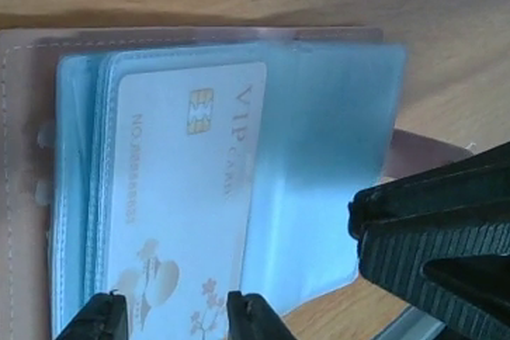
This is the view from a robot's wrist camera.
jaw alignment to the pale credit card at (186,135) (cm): 0 right and 1 up
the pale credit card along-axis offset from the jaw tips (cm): 5
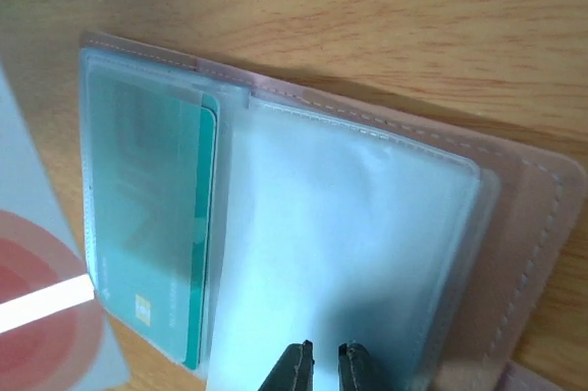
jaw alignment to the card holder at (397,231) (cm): 1 right and 3 up
